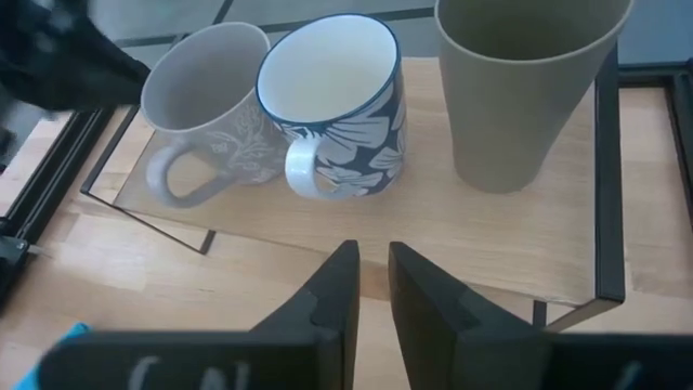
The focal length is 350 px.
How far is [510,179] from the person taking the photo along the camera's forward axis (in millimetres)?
226

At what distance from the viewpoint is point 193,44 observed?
271 mm

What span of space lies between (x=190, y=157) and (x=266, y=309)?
0.626ft

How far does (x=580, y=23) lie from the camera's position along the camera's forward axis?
15.8 cm

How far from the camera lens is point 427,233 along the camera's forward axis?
24.6cm

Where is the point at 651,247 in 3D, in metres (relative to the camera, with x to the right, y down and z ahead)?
(0.289, 0.050, 0.332)

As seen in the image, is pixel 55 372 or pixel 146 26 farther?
pixel 146 26

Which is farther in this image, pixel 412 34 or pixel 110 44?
pixel 412 34

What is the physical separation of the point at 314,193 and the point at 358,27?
112 mm

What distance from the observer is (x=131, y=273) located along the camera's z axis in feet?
1.58

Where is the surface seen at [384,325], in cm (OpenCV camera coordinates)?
(3.9, 13.6, 36.5)

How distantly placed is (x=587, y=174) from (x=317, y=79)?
19.1 cm

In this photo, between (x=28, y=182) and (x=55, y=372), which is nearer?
(x=55, y=372)

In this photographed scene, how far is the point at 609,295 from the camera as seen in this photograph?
0.20 metres

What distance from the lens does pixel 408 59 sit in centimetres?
32.3

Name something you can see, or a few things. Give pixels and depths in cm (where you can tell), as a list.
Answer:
- white mug [329,103]
- tumbler [520,80]: 14.2 cm

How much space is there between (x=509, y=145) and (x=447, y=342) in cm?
15.4

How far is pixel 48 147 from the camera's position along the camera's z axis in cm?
66.1
